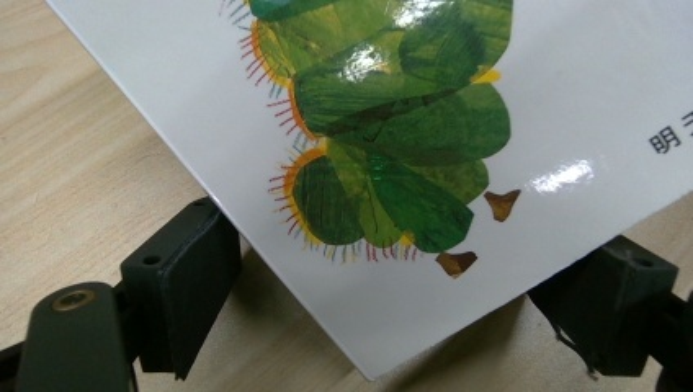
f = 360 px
depth of the surface at [46, 173]
Answer in m. Answer in a sentence.
=> The surface at [46, 173] sits 0.114 m from the camera.
Estimate depth: the book at [393, 123]. Answer in m. Answer in a sentence.
=> Seen from the camera, the book at [393, 123] lies at a depth of 0.060 m.
Give the depth of the surface at [87, 239] relative to the camera. Answer in m. Answer in a sentence.
=> The surface at [87, 239] sits 0.105 m from the camera.
How far back from the lens is the surface at [380, 149]? Answer in m. Answer in a sentence.
=> The surface at [380, 149] lies at roughly 0.061 m from the camera.
What depth would a depth sensor at the camera report for the surface at [210, 363]? Answer in m. Answer in a sentence.
=> The depth of the surface at [210, 363] is 0.092 m.
